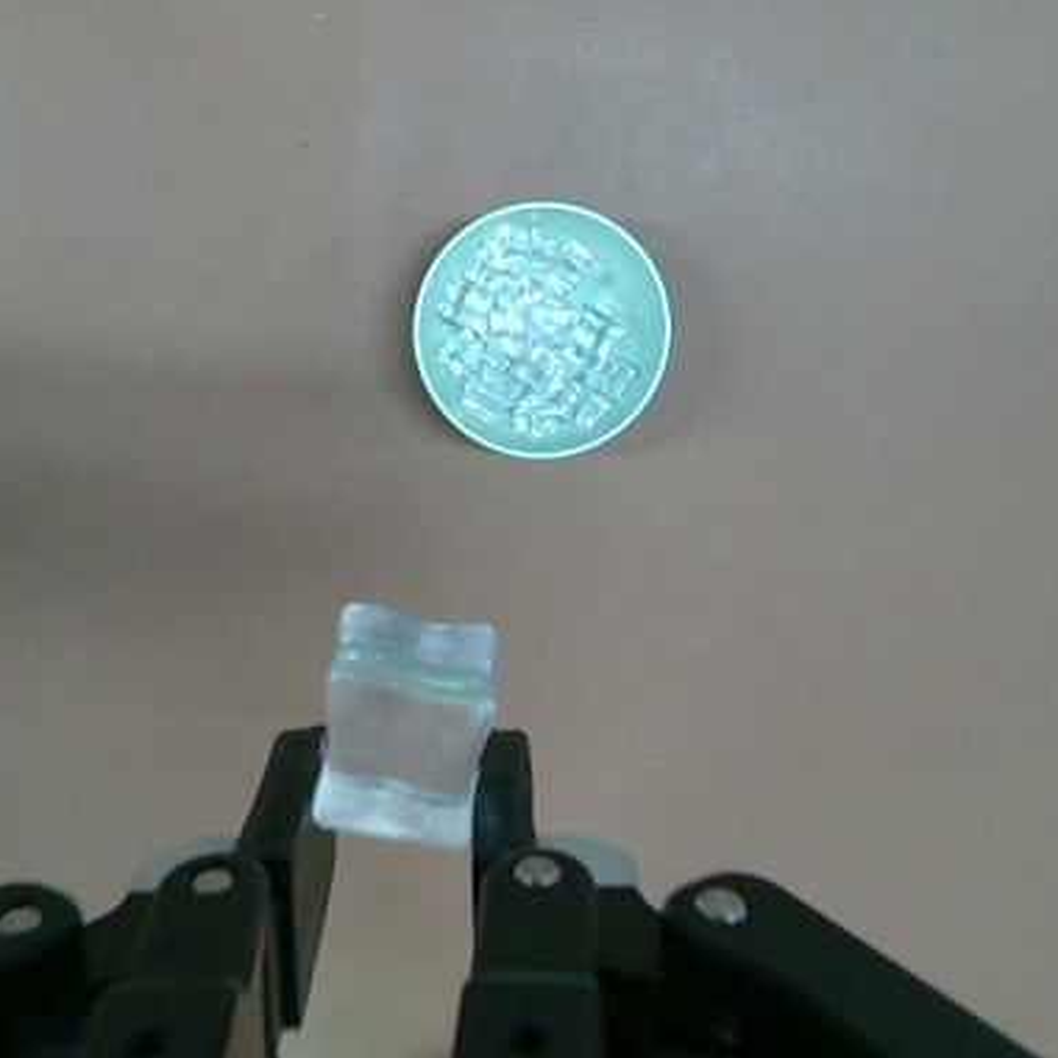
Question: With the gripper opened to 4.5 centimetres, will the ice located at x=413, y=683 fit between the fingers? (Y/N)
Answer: Y.

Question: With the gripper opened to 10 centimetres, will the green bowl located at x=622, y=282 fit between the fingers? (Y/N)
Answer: N.

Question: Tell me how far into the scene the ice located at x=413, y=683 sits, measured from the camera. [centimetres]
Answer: 15.7 centimetres.

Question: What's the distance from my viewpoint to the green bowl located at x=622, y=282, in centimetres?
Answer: 58.9 centimetres.

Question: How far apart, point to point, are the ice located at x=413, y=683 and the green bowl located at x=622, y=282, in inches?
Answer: 17.8 inches.

